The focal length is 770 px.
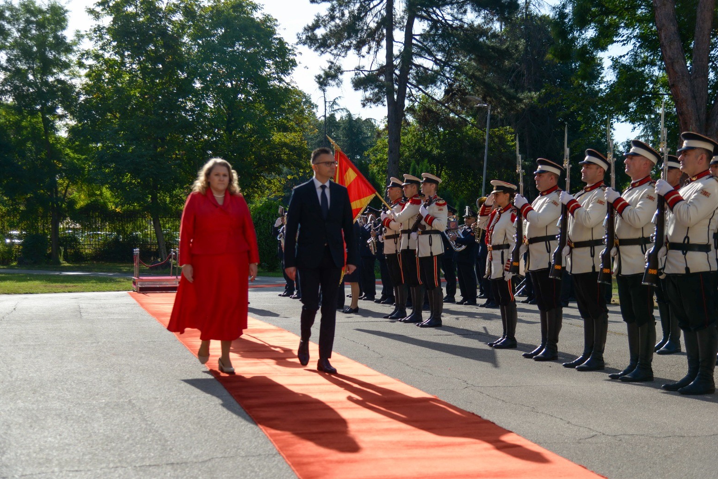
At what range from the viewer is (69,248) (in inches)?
1484

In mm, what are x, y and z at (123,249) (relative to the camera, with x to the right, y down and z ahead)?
(-11450, 499, 37389)

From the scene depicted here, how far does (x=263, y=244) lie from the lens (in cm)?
2998

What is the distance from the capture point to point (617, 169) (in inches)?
1975

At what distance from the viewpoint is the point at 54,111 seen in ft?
127

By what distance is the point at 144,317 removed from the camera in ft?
38.5

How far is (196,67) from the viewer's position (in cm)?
3532

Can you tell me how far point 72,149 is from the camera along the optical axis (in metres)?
39.2

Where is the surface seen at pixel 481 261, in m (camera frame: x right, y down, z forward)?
(2.64, 0.48, 16.53)

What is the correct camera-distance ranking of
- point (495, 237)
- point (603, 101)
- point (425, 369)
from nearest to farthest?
point (425, 369), point (495, 237), point (603, 101)

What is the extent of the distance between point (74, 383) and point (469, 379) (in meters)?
3.38

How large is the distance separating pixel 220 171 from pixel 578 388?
3627 millimetres

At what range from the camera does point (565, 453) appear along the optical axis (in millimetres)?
4516

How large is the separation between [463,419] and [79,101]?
37308mm

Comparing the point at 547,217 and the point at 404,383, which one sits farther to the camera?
the point at 547,217

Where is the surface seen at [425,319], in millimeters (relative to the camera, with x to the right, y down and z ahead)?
(1076, 1290, 12402)

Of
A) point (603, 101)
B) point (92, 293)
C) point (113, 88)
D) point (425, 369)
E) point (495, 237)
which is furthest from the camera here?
point (113, 88)

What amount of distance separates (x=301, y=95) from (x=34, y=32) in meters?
13.9

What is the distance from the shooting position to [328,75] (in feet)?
93.9

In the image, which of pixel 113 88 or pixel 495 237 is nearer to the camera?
pixel 495 237

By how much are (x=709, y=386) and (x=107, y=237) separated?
114ft

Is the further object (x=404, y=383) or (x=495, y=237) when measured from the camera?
(x=495, y=237)

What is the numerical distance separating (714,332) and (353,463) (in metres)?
3.64
